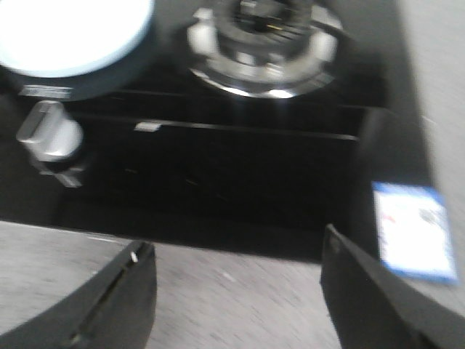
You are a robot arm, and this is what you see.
(1) Up or down in my own frame, to aim at the plate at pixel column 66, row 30?
Solution: up
(2) After a 7 cm push forward along its pointing axis, is the end effector still shy of the blue-and-white label? Yes or no?
Solution: yes
(3) how far is the plate off the gripper centerline, left or right? Use cm. A rough figure will do. Number only. Use signs: + is right.
Solution: -19
